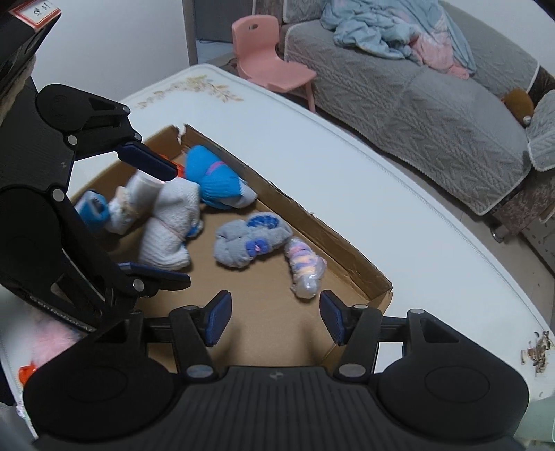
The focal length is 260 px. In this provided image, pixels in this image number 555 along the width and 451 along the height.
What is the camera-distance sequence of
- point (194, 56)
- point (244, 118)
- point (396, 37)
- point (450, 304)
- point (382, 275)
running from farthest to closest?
point (194, 56), point (396, 37), point (244, 118), point (450, 304), point (382, 275)

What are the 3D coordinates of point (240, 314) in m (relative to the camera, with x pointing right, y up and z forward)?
(-0.036, -0.068, 0.222)

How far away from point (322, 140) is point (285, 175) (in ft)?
0.290

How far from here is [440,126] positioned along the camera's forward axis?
2.214 ft

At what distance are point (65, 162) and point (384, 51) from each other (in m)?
0.976

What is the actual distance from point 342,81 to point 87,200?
3.050 feet

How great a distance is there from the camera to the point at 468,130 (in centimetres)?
60.5

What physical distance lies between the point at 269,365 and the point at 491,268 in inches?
12.21

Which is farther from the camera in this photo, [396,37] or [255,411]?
[396,37]

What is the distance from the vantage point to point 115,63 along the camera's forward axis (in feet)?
2.450

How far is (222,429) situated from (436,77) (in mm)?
1047

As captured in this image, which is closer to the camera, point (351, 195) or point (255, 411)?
point (255, 411)

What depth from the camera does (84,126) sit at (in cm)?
10.1

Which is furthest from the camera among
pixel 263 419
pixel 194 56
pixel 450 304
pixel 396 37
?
pixel 194 56

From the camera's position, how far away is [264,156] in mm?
316

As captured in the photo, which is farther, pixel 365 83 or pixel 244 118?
pixel 365 83

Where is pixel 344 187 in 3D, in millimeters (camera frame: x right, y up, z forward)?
(77, 61, 300)

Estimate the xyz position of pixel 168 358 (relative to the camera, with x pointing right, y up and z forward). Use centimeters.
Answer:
(-9.3, -9.9, 18.3)

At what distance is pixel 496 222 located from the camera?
71.6 centimetres

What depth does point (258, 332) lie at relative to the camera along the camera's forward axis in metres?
0.216

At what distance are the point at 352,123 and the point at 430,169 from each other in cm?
34.7

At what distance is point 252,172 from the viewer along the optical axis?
0.242 metres

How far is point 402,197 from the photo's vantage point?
0.988 feet
